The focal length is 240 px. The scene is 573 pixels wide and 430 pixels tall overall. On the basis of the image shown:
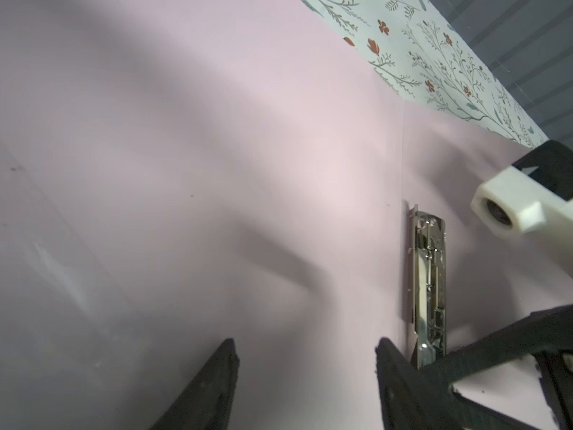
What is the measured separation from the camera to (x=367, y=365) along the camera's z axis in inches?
4.92

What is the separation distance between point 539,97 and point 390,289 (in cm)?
52.9

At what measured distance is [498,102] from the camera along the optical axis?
1.102 feet

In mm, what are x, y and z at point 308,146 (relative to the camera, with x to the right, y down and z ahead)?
(13, -38, 143)

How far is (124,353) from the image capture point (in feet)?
0.289

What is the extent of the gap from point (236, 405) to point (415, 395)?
0.068 metres

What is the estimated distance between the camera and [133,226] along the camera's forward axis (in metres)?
0.099

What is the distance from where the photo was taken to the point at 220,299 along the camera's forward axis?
0.105 m

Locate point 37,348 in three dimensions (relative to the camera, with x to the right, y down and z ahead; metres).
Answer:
(-0.076, 0.038, 0.080)

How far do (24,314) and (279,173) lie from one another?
0.343ft

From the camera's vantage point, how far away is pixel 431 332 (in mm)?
140

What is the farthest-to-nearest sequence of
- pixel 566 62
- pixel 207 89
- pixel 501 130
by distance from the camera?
pixel 566 62, pixel 501 130, pixel 207 89

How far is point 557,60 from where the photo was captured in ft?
1.153

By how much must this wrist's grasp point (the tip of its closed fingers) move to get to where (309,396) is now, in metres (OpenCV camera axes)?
(0.004, 0.026, 0.015)

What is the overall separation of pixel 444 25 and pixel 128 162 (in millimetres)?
424

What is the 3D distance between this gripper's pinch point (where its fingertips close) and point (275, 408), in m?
0.028

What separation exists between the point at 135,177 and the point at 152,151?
0.042 ft

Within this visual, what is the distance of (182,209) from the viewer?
10.8cm

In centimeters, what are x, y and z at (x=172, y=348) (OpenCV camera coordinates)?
(-4.2, 4.6, 9.4)

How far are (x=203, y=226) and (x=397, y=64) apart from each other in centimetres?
23.8

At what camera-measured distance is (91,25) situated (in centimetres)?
11.2

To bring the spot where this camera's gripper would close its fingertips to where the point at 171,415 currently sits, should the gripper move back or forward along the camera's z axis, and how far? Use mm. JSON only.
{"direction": "back", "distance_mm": 30}

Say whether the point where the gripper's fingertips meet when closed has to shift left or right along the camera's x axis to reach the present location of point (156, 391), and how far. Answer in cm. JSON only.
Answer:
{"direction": "left", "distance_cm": 5.2}

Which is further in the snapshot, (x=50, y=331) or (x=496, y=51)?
(x=496, y=51)

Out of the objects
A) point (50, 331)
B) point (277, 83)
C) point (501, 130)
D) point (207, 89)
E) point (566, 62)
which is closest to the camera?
point (50, 331)

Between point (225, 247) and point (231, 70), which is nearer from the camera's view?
point (225, 247)

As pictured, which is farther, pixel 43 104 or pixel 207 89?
pixel 207 89
